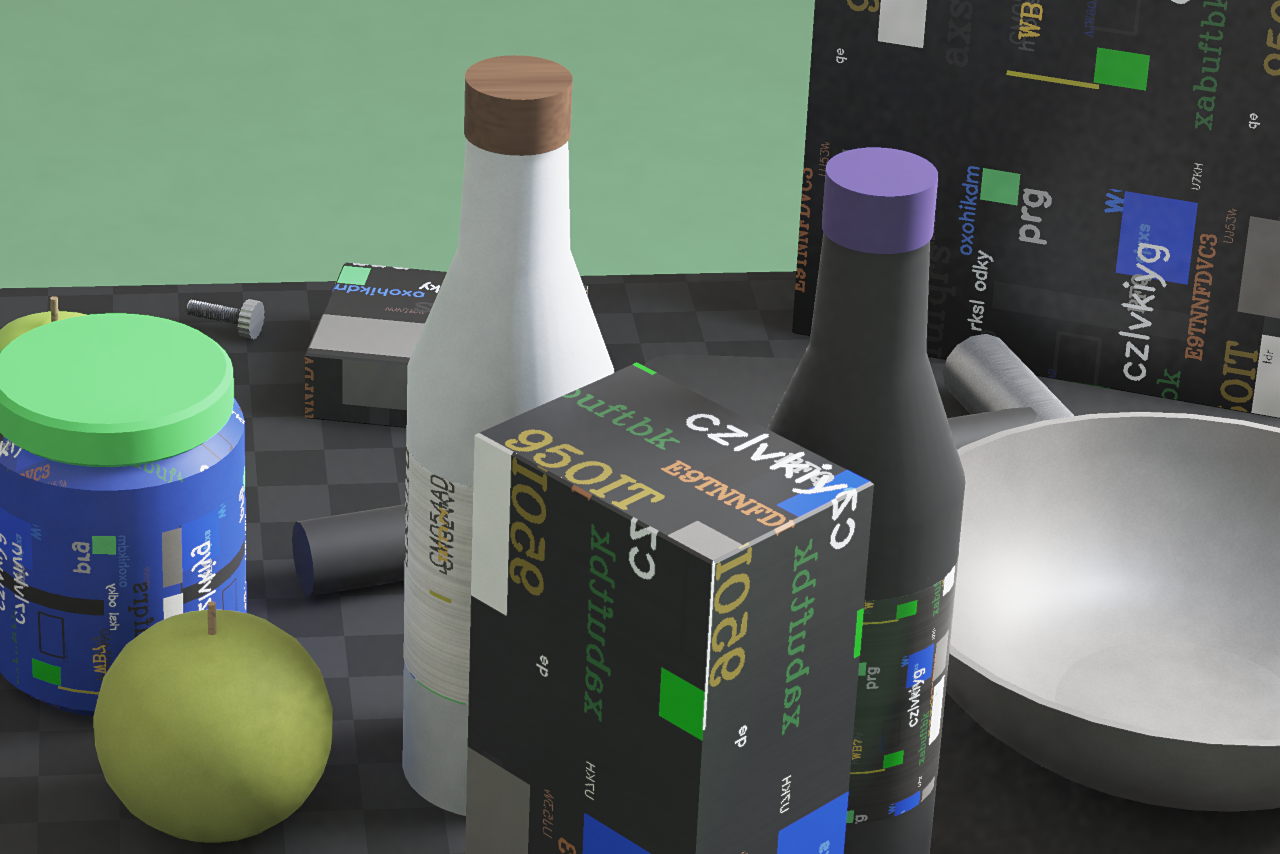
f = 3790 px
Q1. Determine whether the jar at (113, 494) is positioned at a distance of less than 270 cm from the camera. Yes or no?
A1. yes

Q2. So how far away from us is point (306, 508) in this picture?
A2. 129.6 cm

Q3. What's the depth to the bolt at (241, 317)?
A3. 139.2 cm

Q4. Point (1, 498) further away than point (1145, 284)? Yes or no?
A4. no

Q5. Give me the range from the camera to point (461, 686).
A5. 112.0 cm

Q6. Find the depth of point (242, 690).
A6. 109.2 cm

